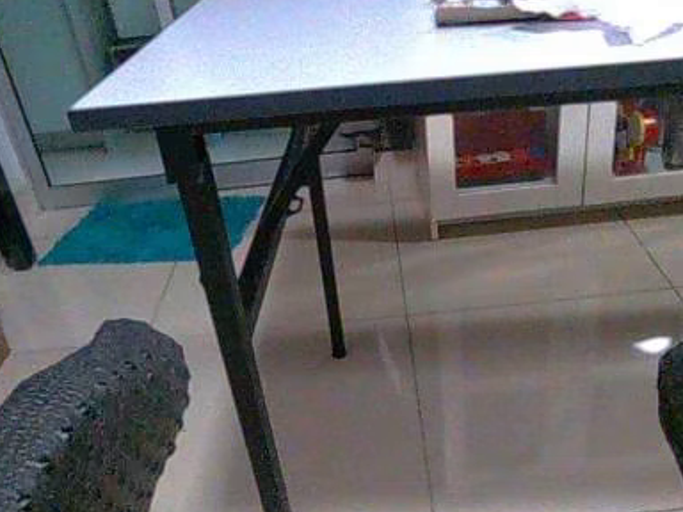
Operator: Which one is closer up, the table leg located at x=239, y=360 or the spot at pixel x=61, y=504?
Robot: the spot at pixel x=61, y=504
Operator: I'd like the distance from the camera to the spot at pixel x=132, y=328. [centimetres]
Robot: 10.0 cm
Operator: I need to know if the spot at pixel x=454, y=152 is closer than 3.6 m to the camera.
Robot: yes
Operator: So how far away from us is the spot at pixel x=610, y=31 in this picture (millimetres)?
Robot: 527 mm
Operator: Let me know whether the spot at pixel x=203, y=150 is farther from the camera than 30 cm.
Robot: yes
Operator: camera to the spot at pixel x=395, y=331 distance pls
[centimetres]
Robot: 139.4 cm
